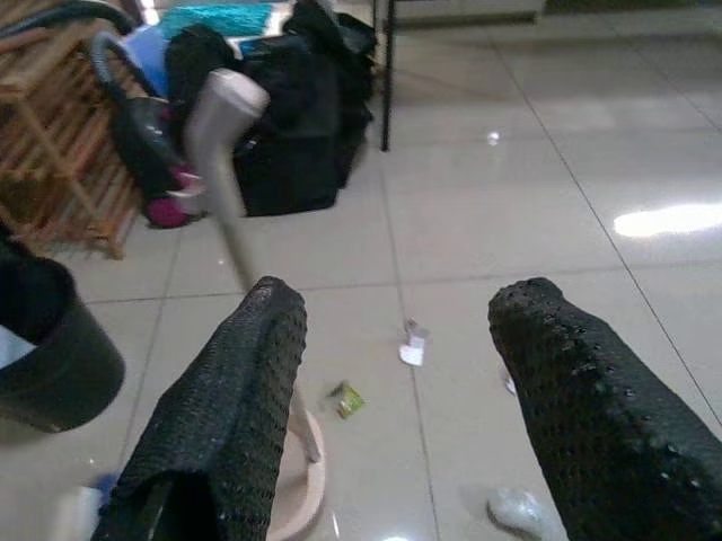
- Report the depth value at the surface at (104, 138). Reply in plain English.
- 1.101 m, roughly.
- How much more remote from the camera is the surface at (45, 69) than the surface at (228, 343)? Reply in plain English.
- By about 0.788 m.
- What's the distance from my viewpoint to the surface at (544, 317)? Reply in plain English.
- Approximately 0.081 m.
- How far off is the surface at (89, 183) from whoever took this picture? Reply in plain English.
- The surface at (89, 183) sits about 1.156 m away.
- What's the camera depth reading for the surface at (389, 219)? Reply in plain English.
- Close to 1.187 m.
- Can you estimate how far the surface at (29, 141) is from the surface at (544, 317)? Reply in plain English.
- Estimated: 1.247 m.
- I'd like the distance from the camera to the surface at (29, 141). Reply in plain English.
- 1.017 m from the camera.
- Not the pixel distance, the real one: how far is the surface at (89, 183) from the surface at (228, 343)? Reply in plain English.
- Roughly 1.291 m in a straight line.
